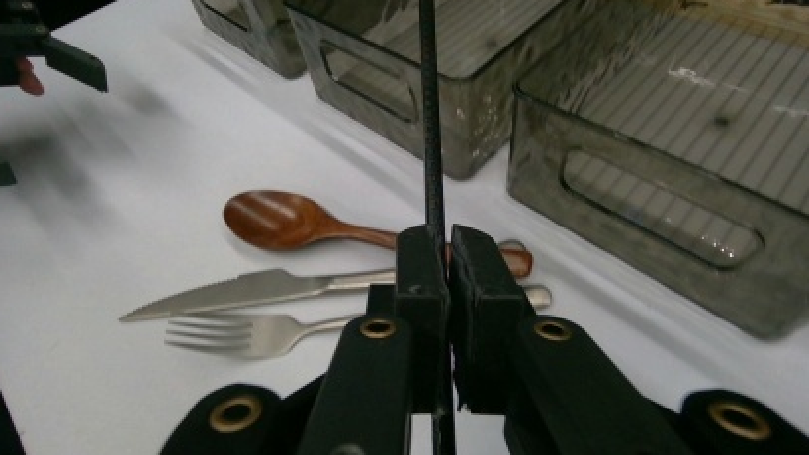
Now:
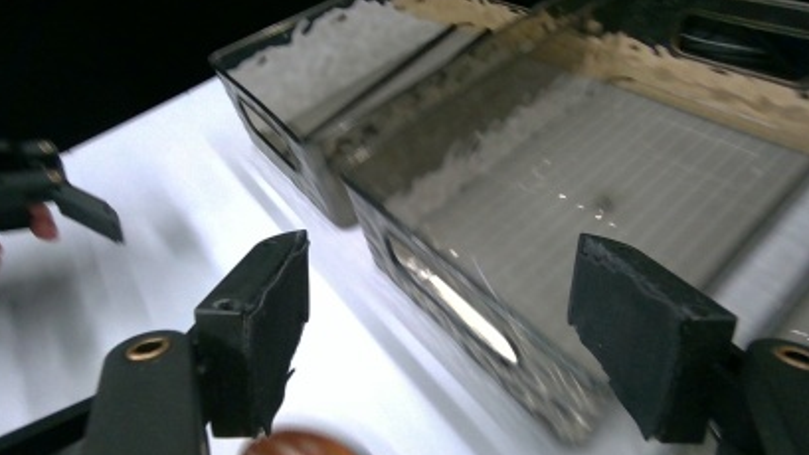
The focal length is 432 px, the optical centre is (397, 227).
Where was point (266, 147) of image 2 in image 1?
[218, 20]
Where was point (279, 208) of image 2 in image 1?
[235, 72]
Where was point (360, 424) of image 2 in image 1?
[314, 193]
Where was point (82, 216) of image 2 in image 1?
[69, 68]
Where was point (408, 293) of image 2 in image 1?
[345, 110]
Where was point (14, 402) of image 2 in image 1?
[28, 223]
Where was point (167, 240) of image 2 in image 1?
[137, 104]
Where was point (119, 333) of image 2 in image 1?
[109, 169]
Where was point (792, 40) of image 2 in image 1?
out of view
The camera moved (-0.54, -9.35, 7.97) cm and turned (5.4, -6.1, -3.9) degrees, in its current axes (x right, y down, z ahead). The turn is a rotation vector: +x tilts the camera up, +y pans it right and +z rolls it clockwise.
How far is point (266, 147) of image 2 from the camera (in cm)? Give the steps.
Match in image 1: (218, 20)
Lens distortion: small
With the camera's turn undone = (218, 20) rotated by (-5.4, 6.1, 3.9) degrees = (288, 65)
Disparity in y = 65 - 147 = -82 px
Pixels from centre = 65 - 227 = -162 px
Depth = (focal length · move down - pixels from centre · move ahead) / disparity = (432 · (-9.35) - (-162) · 7.97) / (-82) = (-4039.2 - (-1291.14)) / (-82) = -2748.06 / (-82) = 33.5 cm
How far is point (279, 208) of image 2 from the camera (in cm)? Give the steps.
Match in image 1: (235, 72)
Lens distortion: small
With the camera's turn undone = (235, 72) rotated by (-5.4, 6.1, 3.9) degrees = (298, 112)
Disparity in y = 112 - 208 = -96 px
Pixels from centre = 112 - 227 = -115 px
Depth = (focal length · move down - pixels from centre · move ahead) / disparity = (432 · (-9.35) - (-115) · 7.97) / (-96) = (-4039.2 - (-916.55)) / (-96) = -3122.65 / (-96) = 32.5 cm
